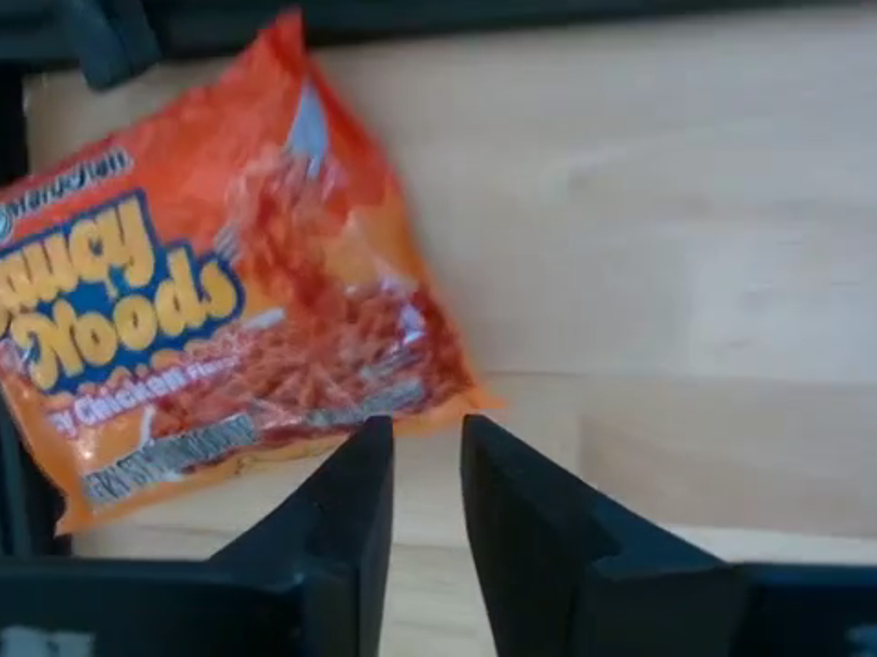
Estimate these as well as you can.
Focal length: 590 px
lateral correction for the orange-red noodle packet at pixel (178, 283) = Left
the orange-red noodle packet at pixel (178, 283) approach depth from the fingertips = 5.7 cm
